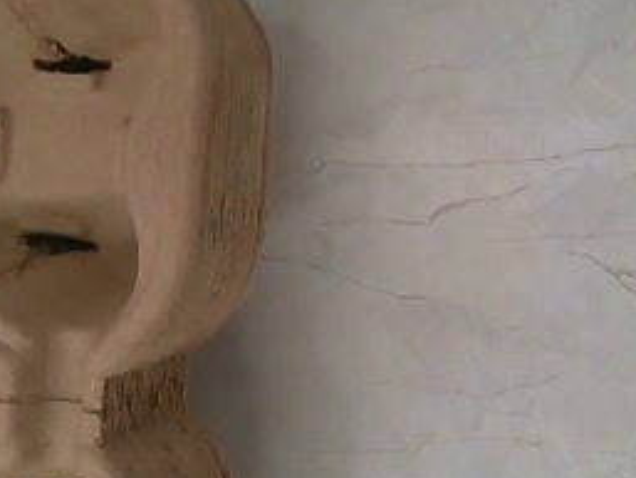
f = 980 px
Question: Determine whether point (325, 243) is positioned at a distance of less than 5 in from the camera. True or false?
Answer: false

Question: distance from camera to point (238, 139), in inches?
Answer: approx. 8.4 in

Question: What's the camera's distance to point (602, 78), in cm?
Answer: approx. 25.7 cm

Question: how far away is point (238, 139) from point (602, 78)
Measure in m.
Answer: approx. 0.105 m

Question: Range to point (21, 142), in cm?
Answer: approx. 24.8 cm

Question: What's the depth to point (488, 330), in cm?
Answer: approx. 26.5 cm

